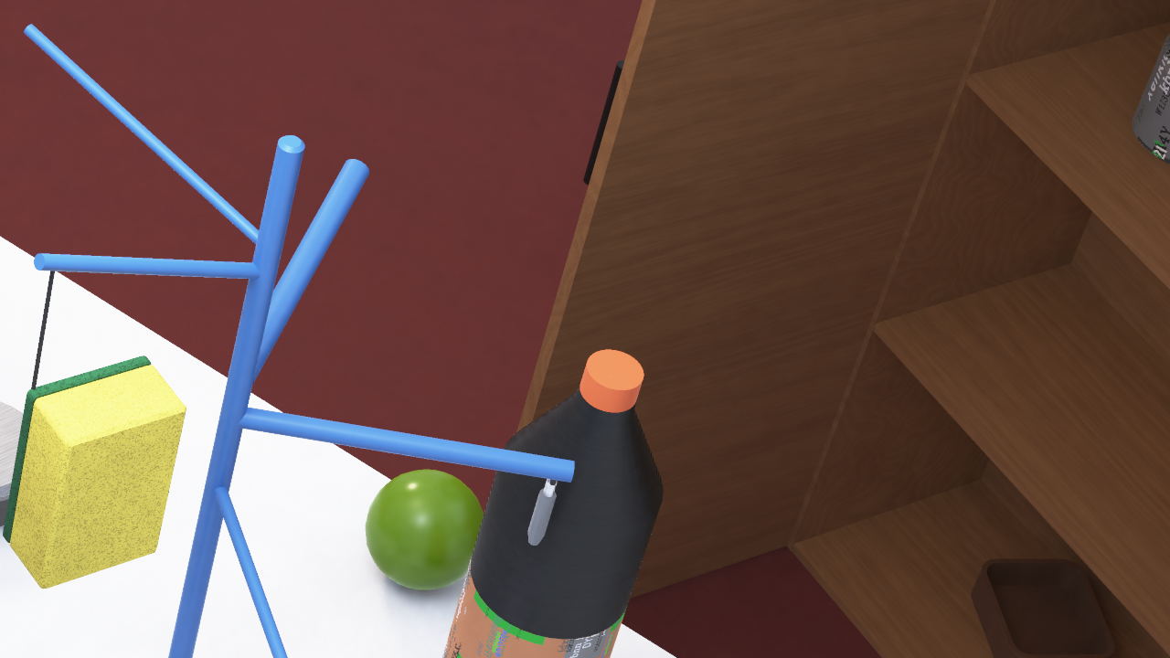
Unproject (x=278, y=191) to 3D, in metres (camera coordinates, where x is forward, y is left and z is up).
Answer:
(1.655, 0.143, 0.064)

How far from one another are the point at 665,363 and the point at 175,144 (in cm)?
76.1

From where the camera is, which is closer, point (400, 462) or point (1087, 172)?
point (1087, 172)

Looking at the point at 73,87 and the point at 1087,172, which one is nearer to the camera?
the point at 1087,172

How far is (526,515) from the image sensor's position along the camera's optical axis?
6.011ft

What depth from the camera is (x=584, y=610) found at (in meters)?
1.87

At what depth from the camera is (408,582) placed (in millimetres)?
2070

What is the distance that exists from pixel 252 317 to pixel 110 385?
8.3 centimetres

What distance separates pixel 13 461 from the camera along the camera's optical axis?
6.739 feet

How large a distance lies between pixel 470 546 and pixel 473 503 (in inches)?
1.05

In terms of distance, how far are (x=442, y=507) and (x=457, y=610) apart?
13.9cm

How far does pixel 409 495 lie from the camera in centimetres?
205.9

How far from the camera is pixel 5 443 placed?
2.06m

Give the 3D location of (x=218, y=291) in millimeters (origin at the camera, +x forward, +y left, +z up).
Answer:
(3370, 349, 36)

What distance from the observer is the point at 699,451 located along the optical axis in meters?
3.08

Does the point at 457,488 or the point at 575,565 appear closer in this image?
the point at 575,565

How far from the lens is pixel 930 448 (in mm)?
3301
